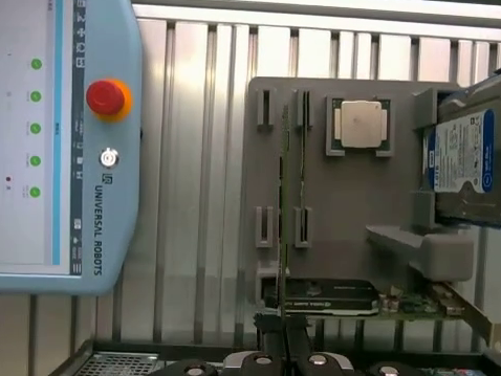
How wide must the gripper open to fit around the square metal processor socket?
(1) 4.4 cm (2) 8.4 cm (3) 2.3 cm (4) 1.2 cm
1
